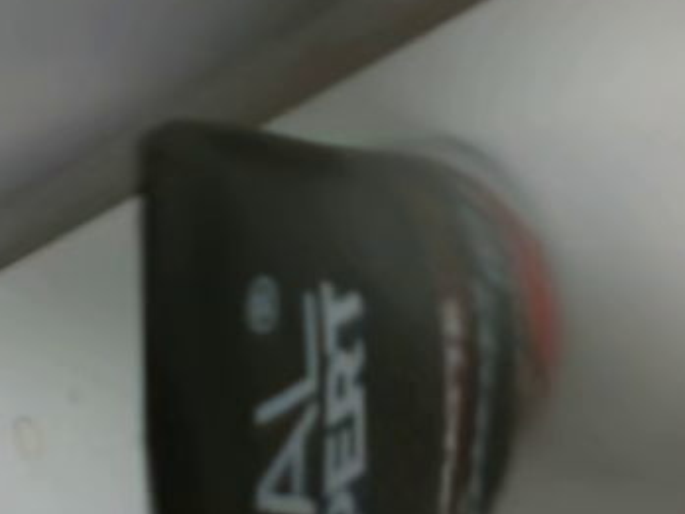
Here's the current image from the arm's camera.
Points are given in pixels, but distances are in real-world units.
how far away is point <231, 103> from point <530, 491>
9.1 cm
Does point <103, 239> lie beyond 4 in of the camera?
yes
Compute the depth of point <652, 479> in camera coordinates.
18.5 cm
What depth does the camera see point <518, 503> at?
19.8 cm
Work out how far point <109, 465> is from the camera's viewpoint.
24.6 cm
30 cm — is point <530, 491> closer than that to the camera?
yes
